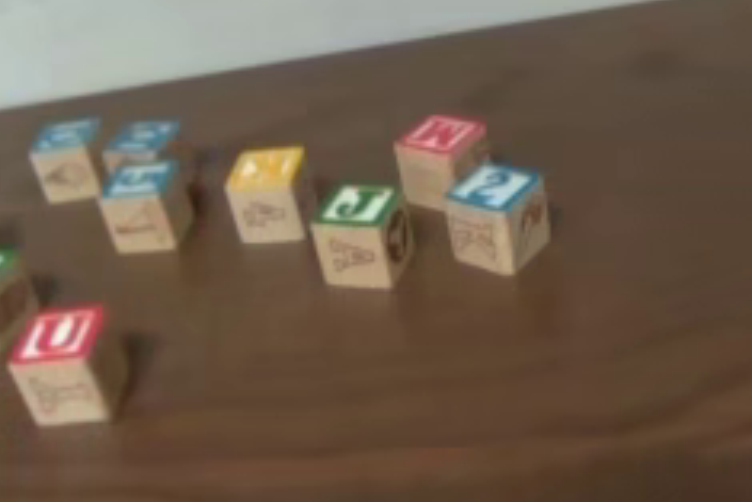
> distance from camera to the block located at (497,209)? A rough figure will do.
Maybe 0.39 meters.
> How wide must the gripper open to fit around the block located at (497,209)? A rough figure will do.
That'd be about 0.04 meters.
